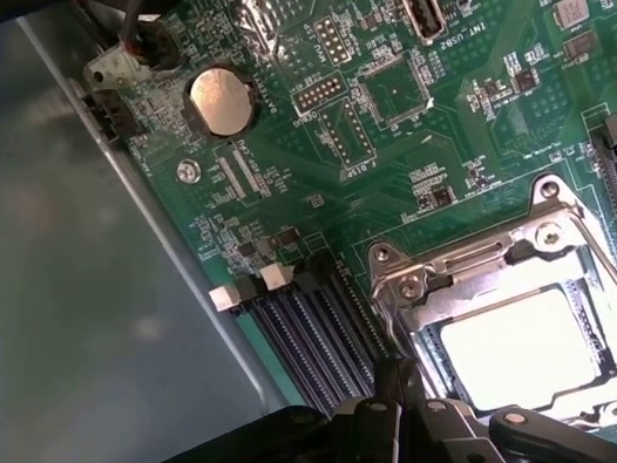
* **lens-to-round coin battery distance:** 13.9 cm.
* **breadth of the cpu:** 4.3 cm.
* **camera-to-motherboard distance:** 13.5 cm.
* **the cpu camera range:** 15.1 cm.
